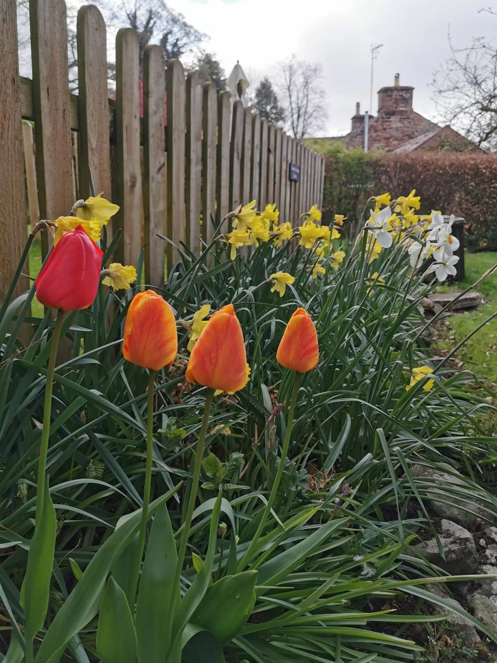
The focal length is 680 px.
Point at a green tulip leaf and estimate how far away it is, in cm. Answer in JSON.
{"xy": [40, 569], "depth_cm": 55.3}
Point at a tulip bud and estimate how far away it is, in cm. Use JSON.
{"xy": [219, 354], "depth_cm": 53.4}
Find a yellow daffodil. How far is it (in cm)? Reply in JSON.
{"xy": [74, 223], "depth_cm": 77.0}
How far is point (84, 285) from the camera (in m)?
0.529
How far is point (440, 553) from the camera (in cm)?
97.5
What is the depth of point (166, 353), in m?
0.546
